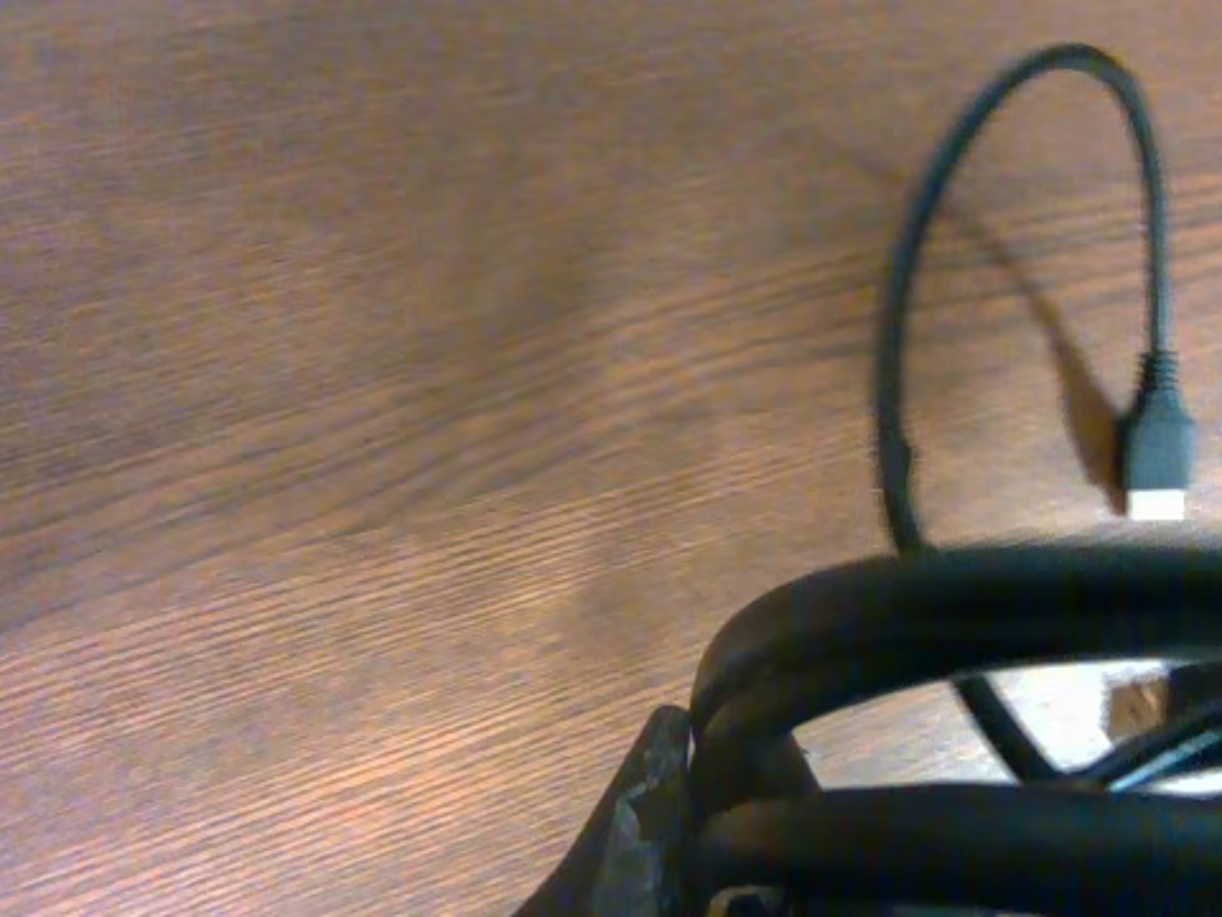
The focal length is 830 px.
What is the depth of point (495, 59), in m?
0.241
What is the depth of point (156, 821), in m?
0.190
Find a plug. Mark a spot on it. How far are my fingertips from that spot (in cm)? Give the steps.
Where the fingertips would meet: pixel (724, 753), depth ≈ 9.5 cm
Plug: pixel (1157, 424), depth ≈ 25.9 cm
Forward = object depth - fingertip depth = 25.9 - 9.5 = 16.4 cm
Right of the fingertips ≈ 13.4 cm
Down from the fingertips ≈ -4.5 cm
Total distance = √(forward² + right² + down²) = √(16.4² + 13.4² + (-4.5)²) = 21.7 cm
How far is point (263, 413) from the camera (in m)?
0.210
